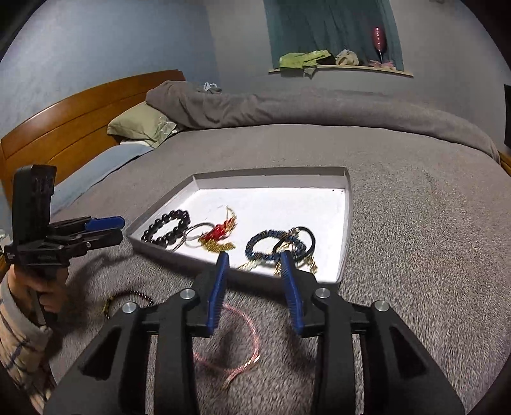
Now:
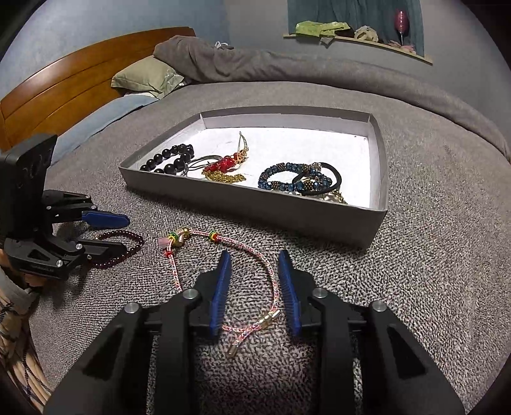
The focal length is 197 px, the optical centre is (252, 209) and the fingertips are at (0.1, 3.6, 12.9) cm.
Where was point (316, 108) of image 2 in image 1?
[296, 168]
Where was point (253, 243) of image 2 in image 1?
[241, 304]
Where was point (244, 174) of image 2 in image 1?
[233, 242]
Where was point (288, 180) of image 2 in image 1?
[269, 247]
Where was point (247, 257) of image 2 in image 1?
[236, 315]
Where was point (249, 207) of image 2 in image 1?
[236, 277]
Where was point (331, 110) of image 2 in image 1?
[310, 168]
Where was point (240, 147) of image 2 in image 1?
[229, 217]
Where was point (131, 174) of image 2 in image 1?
[136, 241]
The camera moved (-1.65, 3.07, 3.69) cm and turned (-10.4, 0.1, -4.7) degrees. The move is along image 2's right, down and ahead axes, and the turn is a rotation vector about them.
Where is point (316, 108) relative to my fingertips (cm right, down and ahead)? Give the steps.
Match in image 1: (296, 168)
Lens distortion: too large to triangulate
Depth ≈ 23.5 cm
Right of the camera ≈ 8.8 cm
Down from the camera ≈ -14.0 cm
From the fingertips = (right, down, depth) − fingertips = (8.8, -14.0, 23.5) − (0.1, 3.6, 12.9) = (8.7, -17.6, 10.6) cm
Would the fingertips close on that exact spot? no
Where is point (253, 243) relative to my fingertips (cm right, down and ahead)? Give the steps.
Match in image 1: (241, 304)
Lens distortion: too large to triangulate
Depth ≈ 13.1 cm
Right of the camera = (x − centre x) × depth ÷ focal length = (253 − 252) × 13.1 ÷ 197 = 0.1 cm
Down from the camera = (y − centre y) × depth ÷ focal length = (243 − 209) × 13.1 ÷ 197 = 2.3 cm
From the fingertips = (right, down, depth) − fingertips = (0.1, 2.3, 13.1) − (0.1, 3.6, 12.9) = (0.0, -1.3, 0.2) cm
Would the fingertips close on that exact spot? maybe
